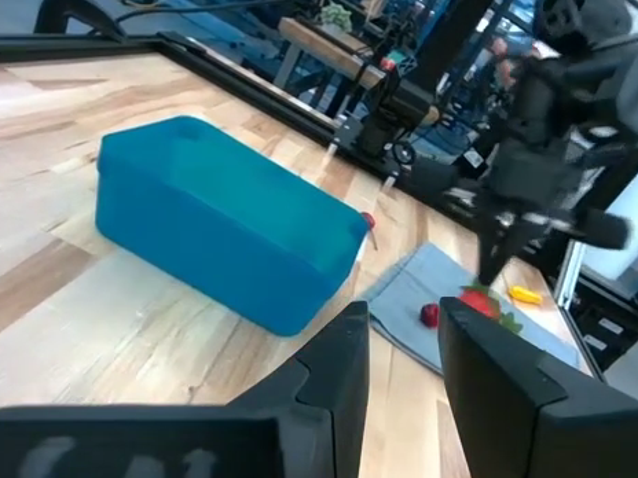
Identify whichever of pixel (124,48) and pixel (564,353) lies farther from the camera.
Pixel (124,48).
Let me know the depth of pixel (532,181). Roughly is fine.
About 32 cm.
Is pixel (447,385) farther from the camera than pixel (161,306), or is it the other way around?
Pixel (161,306).
